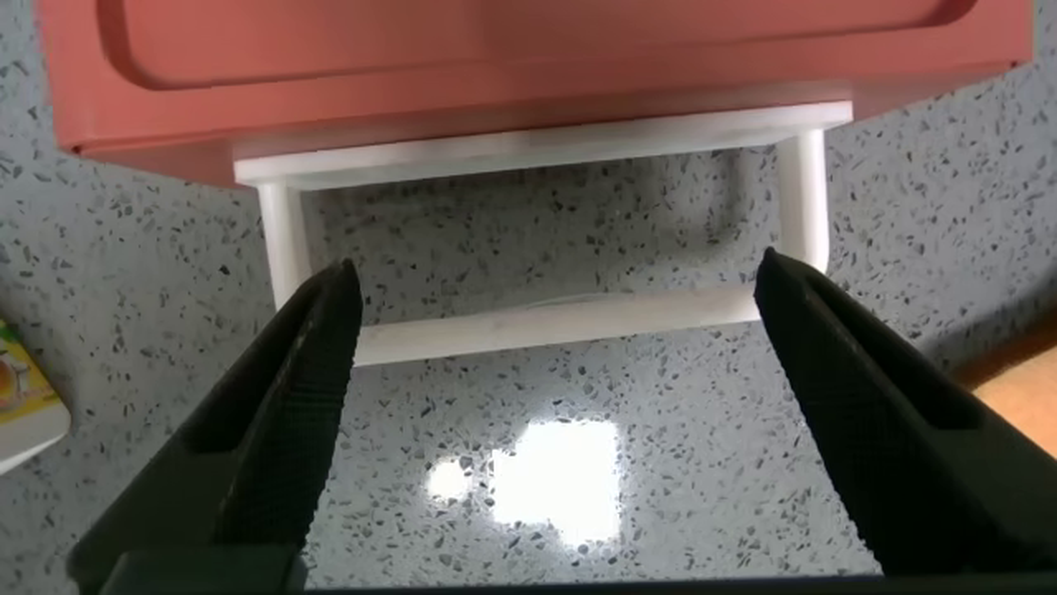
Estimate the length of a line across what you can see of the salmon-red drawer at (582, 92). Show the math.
True size ~ 18.6 cm
Endpoints: (53, 92), (937, 92)
Size in pixels = 937 - 53 = 884 px
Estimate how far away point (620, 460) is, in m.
0.191
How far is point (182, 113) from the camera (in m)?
0.097
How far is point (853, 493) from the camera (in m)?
0.086
